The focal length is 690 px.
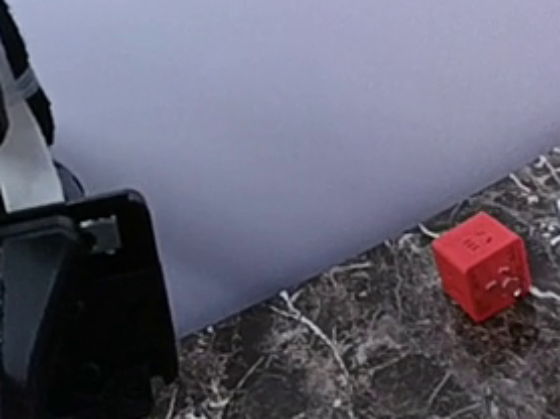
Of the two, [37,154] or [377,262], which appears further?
[377,262]

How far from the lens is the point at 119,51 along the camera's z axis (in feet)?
2.057

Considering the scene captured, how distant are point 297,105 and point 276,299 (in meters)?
0.199

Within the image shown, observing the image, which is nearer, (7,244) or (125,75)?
(7,244)

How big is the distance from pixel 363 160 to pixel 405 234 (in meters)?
0.090

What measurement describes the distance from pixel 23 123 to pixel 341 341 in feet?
1.552

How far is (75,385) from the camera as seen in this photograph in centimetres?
18.2

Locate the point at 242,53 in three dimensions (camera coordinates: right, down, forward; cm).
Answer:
(-3.4, -15.1, 66.0)

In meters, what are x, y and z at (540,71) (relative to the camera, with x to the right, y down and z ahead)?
(0.308, -0.152, 0.759)

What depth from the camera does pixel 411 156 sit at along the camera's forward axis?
0.748 meters

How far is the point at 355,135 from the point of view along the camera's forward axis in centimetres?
72.2

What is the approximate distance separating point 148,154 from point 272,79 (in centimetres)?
14.4

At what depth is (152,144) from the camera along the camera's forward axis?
0.669m

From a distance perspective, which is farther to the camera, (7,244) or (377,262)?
(377,262)

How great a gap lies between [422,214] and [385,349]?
228 mm

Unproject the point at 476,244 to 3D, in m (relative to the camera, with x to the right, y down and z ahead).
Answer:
(0.166, 0.030, 0.568)

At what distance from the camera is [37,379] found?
0.140m

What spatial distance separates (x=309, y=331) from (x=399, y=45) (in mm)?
302

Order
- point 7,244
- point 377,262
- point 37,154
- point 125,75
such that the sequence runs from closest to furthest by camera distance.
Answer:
point 7,244, point 37,154, point 125,75, point 377,262

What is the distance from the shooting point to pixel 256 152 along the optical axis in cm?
70.0

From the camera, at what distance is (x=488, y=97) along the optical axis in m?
0.749

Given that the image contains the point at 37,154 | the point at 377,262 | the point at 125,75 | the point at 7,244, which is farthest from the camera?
the point at 377,262

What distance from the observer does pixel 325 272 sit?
724mm
